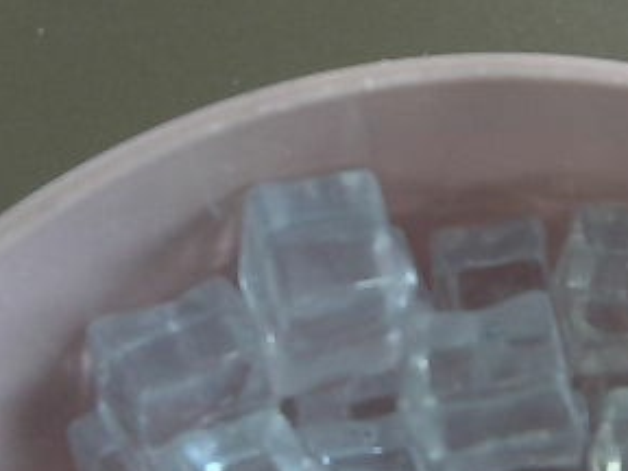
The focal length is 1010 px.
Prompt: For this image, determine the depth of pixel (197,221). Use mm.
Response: 149 mm

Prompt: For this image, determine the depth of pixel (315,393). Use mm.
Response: 155 mm

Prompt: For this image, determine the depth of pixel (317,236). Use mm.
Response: 151 mm

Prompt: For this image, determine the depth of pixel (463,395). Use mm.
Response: 152 mm

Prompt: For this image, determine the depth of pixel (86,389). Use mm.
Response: 167 mm

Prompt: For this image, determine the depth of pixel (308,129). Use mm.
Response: 135 mm

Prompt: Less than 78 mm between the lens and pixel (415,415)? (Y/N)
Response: N

